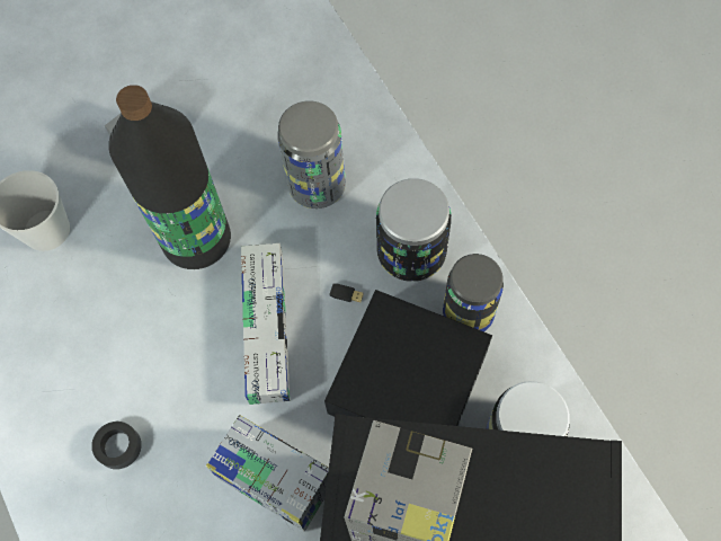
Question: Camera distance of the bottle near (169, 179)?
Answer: 93.8 cm

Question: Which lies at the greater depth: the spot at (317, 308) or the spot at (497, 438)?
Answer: the spot at (317, 308)

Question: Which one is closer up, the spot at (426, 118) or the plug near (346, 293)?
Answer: the plug near (346, 293)

